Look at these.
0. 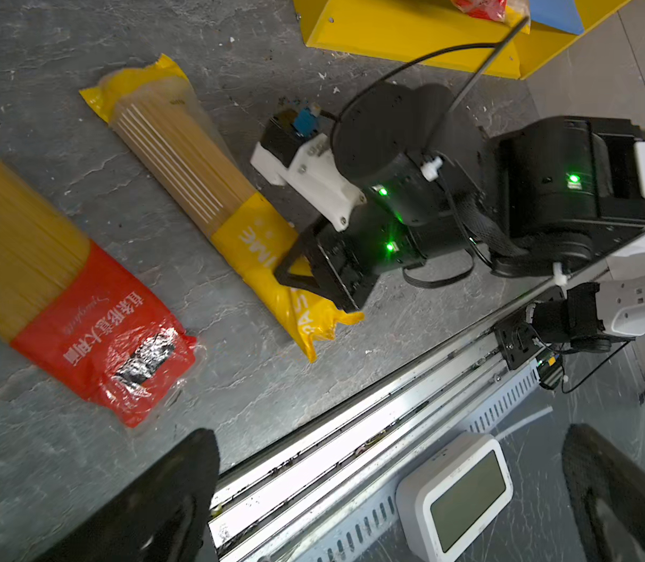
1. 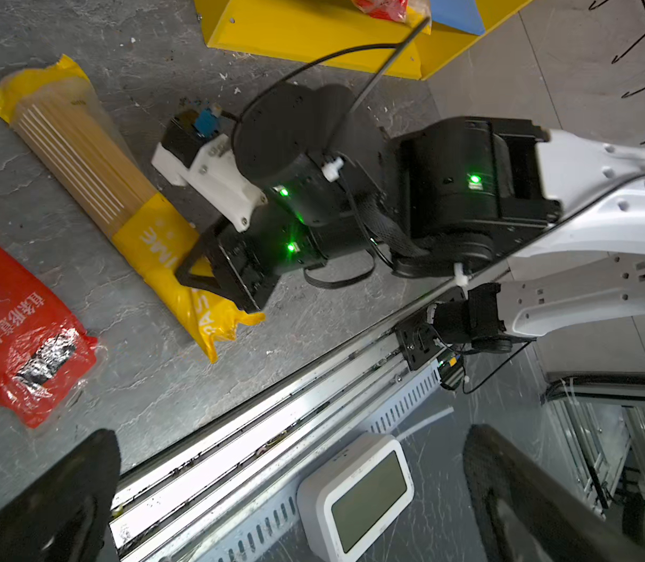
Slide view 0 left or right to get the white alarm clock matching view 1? left
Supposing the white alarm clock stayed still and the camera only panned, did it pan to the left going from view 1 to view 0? yes
